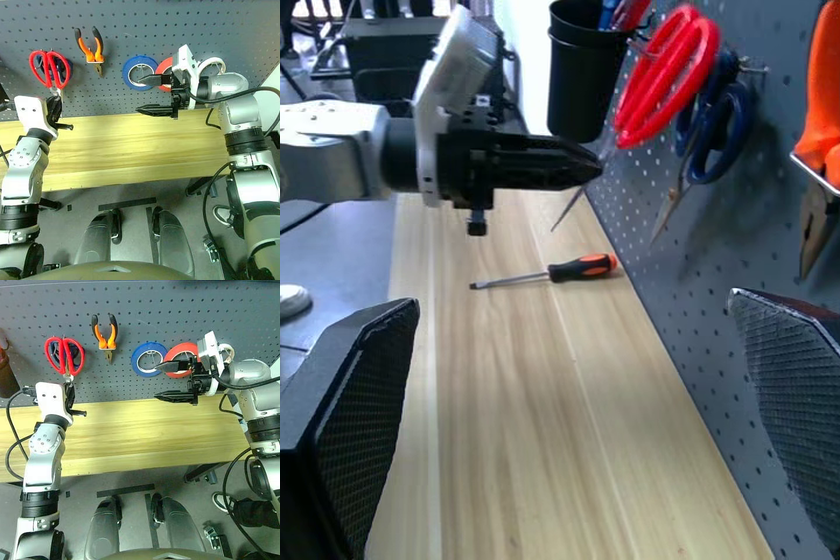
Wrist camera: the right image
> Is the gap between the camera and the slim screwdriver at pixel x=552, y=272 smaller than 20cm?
no
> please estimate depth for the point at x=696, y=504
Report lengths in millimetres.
345mm
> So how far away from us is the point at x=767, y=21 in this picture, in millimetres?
277mm
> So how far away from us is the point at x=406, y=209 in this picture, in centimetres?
65.1cm
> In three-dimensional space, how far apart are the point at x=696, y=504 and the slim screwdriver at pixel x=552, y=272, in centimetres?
28.6cm
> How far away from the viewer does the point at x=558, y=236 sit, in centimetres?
60.3cm
